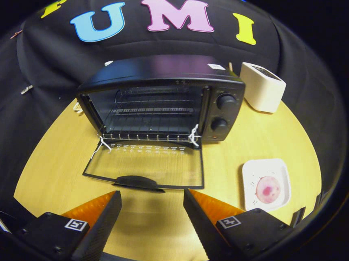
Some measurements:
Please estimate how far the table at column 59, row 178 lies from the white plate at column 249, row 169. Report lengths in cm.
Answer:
Best guess: 51.8 cm.
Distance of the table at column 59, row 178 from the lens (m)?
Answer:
Roughly 0.257 m from the viewpoint.
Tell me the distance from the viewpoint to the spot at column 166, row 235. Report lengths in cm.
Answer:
Approximately 18.1 cm.
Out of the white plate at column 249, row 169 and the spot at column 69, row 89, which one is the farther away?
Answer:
The spot at column 69, row 89 is further.
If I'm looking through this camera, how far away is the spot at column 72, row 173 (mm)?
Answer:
That's 274 mm.
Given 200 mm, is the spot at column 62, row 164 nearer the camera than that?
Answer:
No
